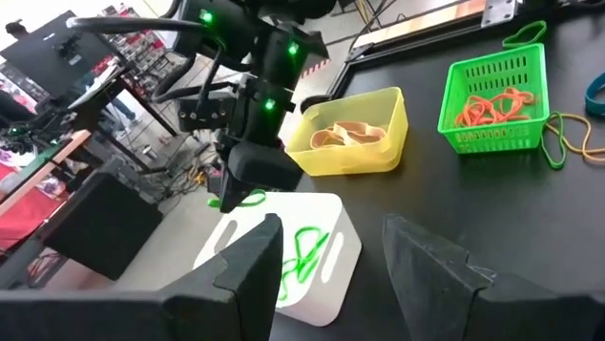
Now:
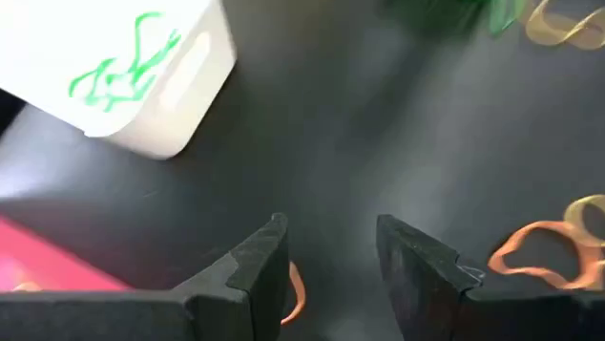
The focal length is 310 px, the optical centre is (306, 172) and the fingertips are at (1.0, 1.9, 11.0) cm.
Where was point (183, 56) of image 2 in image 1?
[331, 248]
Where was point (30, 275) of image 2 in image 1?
out of view
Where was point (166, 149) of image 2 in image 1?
[325, 318]
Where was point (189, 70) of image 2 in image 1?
[334, 256]
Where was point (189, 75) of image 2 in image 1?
[334, 260]
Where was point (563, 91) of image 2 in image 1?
out of view
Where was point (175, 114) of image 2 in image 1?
[328, 288]
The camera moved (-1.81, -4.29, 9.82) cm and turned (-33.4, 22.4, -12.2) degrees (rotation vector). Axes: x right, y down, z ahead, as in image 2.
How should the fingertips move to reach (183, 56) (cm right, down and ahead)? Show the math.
Same point in image 1: (331, 248)
Lens distortion: small
With the camera's turn undone = (331, 248) rotated by (33.4, -22.4, 12.2) degrees = (205, 49)
Disparity in x = 205 - 183 = 22 px
Pixels from centre = 205 - 306 = -101 px
Depth = (focal length * move right - pixels from centre * move ahead) / disparity = (310 * (-1.81) - (-101) * 9.82) / 22 = (-561.1 - (-991.82)) / 22 = 430.72 / 22 = 19.6 cm
Right of the camera = (x - centre x) * depth / focal length = (183 - 306) * 19.6 / 310 = -7.8 cm
Down from the camera = (y - centre y) * depth / focal length = (56 - 172) * 19.6 / 310 = -7.3 cm
Offset = (right, down, depth) - fingertips = (-7.8, -7.3, 19.6) - (1.0, 1.9, 11.0) = (-8.8, -9.2, 8.6) cm
Between the fingers? no
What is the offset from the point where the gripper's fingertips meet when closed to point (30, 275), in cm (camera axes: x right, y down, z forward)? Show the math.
Same point in image 1: out of view, so can't triangulate
Estimated depth: about 18.3 cm
Right of the camera: about -16.5 cm
Down from the camera: about 6.1 cm
Offset = (right, down, depth) - fingertips = (-16.5, 6.1, 18.3) - (1.0, 1.9, 11.0) = (-17.5, 4.2, 7.3) cm
Between the fingers? no
